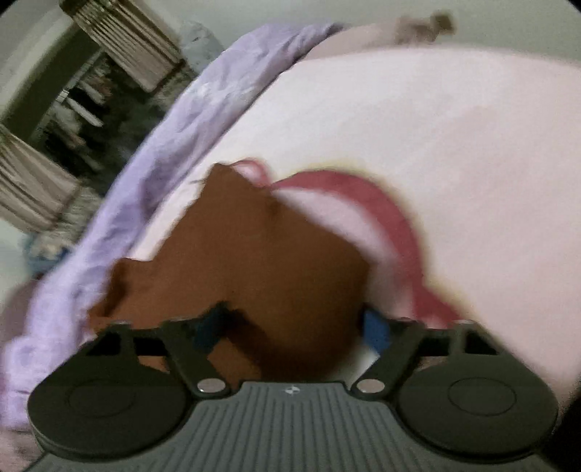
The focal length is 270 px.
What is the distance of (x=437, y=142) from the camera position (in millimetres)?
171

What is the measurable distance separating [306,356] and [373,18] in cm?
129.2

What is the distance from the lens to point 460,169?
0.149m

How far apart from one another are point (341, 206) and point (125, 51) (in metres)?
2.669

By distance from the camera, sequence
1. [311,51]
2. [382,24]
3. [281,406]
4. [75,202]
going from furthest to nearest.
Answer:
[75,202] > [311,51] > [382,24] > [281,406]

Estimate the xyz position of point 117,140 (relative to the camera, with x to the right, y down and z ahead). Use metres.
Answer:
(-2.128, -1.238, 2.569)

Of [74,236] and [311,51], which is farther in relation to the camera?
[74,236]

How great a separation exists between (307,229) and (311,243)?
1.0cm

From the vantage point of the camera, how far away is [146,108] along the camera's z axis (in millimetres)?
2626

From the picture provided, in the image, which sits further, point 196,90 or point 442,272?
point 196,90

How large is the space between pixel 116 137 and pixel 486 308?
3522 millimetres

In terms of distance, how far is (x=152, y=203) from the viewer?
52.6 centimetres

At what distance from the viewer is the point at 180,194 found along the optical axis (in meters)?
0.473

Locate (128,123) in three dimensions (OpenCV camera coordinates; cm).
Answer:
(-199.7, -143.6, 255.1)

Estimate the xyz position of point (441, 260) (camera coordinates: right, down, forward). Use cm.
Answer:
(7.8, 0.9, 13.1)

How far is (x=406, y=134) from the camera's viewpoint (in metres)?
0.195

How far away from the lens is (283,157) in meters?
0.298

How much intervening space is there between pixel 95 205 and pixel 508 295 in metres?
2.618

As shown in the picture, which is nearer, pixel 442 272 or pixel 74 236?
pixel 442 272

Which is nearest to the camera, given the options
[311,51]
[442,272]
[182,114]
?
[442,272]

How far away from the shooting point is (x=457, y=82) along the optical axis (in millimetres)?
188

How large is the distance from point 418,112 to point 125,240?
0.602 meters

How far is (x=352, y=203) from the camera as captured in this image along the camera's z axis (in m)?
0.191
